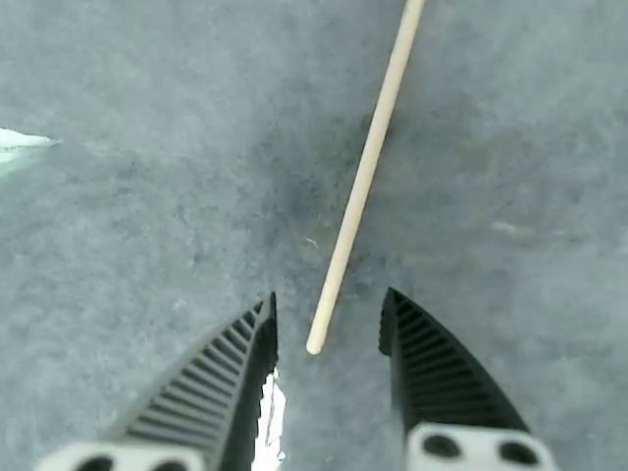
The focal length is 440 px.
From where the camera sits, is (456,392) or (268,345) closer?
(456,392)

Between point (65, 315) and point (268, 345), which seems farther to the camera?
point (65, 315)

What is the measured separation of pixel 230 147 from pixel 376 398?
4.13 inches

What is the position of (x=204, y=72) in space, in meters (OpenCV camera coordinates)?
(-0.037, -0.057, 0.153)

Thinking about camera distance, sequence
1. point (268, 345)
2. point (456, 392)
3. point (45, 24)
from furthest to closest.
point (45, 24)
point (268, 345)
point (456, 392)

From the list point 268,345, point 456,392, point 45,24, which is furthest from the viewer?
point 45,24

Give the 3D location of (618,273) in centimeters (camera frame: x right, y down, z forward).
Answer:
(11.0, 1.3, 15.9)

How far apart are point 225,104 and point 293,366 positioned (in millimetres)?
96

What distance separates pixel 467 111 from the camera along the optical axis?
0.506ft

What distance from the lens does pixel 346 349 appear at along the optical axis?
161mm

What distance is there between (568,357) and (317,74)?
13.6 cm

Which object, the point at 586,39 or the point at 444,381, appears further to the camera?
the point at 586,39

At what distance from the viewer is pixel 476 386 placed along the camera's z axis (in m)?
0.090

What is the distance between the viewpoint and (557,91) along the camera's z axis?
0.153m

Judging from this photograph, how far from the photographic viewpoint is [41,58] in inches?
6.01

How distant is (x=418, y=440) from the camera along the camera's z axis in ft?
0.241

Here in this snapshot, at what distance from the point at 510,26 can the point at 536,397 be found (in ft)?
0.433

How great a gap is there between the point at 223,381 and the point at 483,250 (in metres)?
0.106

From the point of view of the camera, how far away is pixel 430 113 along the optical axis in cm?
15.4

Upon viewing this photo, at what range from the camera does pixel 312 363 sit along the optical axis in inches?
6.37

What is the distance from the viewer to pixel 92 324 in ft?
0.526

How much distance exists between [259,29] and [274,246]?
0.075 m

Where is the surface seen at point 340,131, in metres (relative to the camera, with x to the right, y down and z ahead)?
(0.010, -0.037, 0.155)
